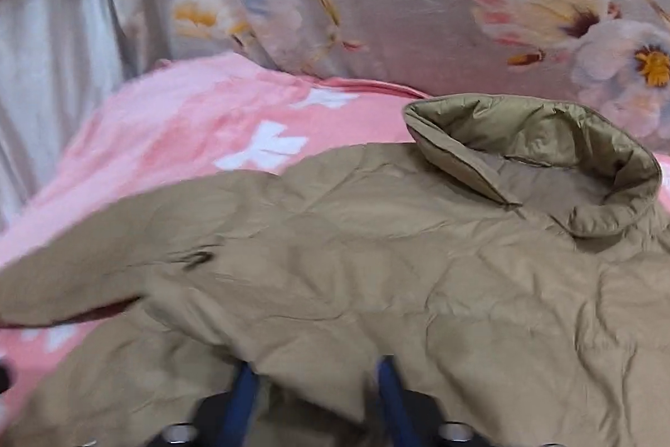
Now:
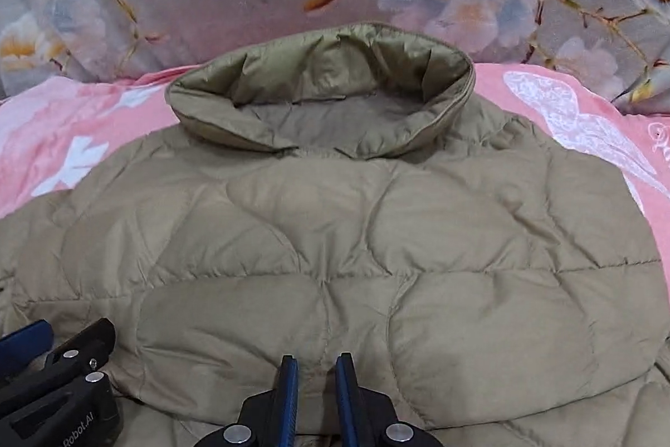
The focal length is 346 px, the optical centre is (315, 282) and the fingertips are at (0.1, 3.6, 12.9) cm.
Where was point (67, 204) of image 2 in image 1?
[282, 189]
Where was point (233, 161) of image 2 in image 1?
[469, 202]
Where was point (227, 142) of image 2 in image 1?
[464, 183]
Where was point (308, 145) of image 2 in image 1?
[526, 205]
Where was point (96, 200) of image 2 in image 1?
[327, 197]
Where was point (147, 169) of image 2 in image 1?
[380, 182]
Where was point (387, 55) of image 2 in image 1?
[594, 141]
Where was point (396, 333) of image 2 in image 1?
[628, 392]
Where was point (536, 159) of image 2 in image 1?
out of view
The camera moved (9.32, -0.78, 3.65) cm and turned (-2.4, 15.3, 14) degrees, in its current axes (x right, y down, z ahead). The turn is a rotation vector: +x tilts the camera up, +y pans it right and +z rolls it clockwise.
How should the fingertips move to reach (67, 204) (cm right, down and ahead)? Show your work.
In image 1: (282, 189)
Lens distortion: too large to triangulate
Estimated depth ≈ 23.8 cm
Right of the camera ≈ -21.6 cm
Down from the camera ≈ -6.7 cm
From the fingertips = (right, down, depth) - fingertips = (-21.6, -6.7, 23.8) - (0.1, 3.6, 12.9) = (-21.7, -10.3, 10.9) cm
Between the fingers? no
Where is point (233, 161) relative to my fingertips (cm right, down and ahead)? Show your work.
In image 1: (469, 202)
Lens distortion: too large to triangulate
Estimated depth ≈ 23.9 cm
Right of the camera ≈ -6.1 cm
Down from the camera ≈ -8.9 cm
From the fingertips = (right, down, depth) - fingertips = (-6.1, -8.9, 23.9) - (0.1, 3.6, 12.9) = (-6.2, -12.5, 11.0) cm
Between the fingers? no
